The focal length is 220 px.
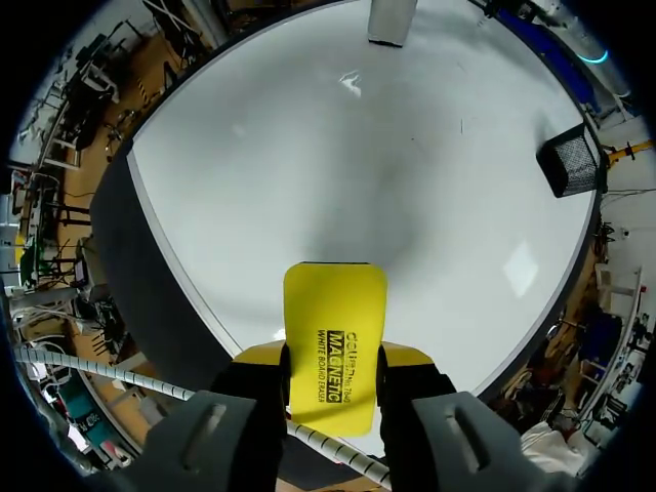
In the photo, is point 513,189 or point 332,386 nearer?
point 332,386

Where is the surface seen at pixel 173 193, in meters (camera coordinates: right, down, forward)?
(-0.181, -0.066, 0.190)

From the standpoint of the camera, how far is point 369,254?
0.185 meters

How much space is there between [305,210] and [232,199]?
75 mm

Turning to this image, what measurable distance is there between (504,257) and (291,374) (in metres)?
0.230

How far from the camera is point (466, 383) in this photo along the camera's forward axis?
0.183 meters

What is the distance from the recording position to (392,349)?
9.1cm

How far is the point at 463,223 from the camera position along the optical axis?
182 millimetres

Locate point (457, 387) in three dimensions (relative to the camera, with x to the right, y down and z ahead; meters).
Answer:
(0.145, 0.159, 0.184)

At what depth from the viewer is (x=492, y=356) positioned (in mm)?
182

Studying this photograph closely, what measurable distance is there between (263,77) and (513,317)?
40.9 centimetres

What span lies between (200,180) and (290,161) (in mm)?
101

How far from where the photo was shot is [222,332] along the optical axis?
189 millimetres

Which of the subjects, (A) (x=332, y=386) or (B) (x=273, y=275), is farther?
(B) (x=273, y=275)

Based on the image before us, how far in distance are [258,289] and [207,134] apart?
0.182m

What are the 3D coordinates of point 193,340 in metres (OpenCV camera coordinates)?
(-0.157, 0.101, 0.190)

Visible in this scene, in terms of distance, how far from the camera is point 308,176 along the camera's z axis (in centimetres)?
18.5

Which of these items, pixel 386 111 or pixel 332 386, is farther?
pixel 386 111

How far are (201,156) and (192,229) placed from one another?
8.1cm

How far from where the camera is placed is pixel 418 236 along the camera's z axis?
0.183 meters

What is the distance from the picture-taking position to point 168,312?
0.626ft
